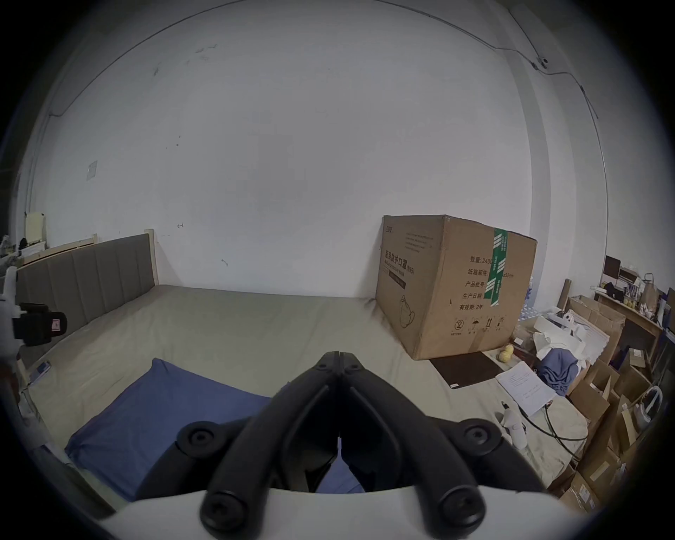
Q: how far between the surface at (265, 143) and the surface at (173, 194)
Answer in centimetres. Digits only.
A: 68.2
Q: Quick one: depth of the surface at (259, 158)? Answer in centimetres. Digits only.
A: 96.1
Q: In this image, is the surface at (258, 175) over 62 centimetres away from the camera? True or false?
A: True
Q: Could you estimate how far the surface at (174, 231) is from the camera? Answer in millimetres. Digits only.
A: 999
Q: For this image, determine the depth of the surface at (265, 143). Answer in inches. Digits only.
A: 37.0
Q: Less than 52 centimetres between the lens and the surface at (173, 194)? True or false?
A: False
